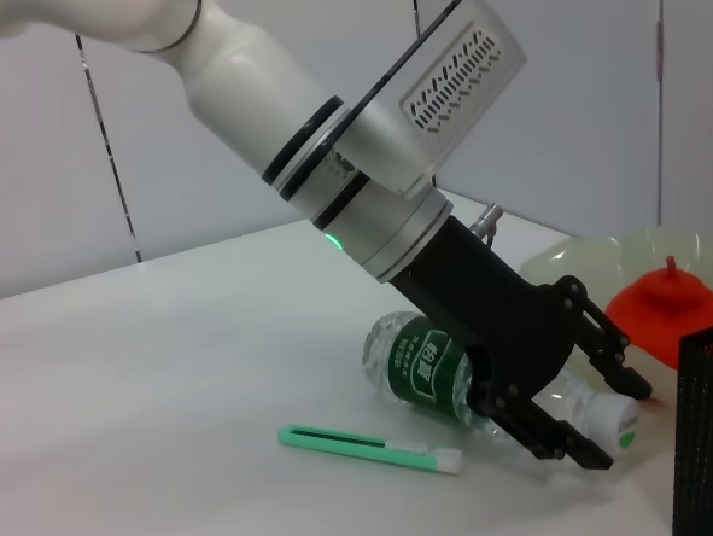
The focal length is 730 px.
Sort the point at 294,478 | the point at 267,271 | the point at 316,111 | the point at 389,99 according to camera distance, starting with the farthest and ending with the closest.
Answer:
the point at 267,271, the point at 294,478, the point at 316,111, the point at 389,99

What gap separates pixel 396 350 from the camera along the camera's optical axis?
47.9 cm

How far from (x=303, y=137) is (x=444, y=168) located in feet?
2.099

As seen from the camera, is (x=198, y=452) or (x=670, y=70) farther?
(x=670, y=70)

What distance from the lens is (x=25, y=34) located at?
0.774 meters

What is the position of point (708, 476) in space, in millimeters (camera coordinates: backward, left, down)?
(-327, -156, 92)

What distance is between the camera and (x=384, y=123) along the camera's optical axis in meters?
0.305

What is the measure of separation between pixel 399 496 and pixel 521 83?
0.497m

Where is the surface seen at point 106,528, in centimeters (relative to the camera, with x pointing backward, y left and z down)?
(-43.2, 14.6, 15.2)

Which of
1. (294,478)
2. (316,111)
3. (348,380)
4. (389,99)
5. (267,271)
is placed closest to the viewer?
(389,99)

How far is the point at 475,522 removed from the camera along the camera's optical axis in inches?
15.49

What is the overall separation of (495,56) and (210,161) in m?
0.618

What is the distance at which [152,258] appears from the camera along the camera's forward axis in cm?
89.9

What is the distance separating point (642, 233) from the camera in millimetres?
587

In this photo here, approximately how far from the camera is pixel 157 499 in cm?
45.0

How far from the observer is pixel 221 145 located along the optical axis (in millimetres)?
888

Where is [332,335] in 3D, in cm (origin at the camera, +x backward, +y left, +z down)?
(-62.7, 2.1, 5.8)

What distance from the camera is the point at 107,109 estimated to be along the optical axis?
2.719ft

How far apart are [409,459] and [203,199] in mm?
551

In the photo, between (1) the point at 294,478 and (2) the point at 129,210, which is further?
(2) the point at 129,210

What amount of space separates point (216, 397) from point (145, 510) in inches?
4.85

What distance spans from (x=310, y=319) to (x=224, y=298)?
4.64 inches

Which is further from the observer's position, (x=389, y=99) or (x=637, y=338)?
(x=637, y=338)
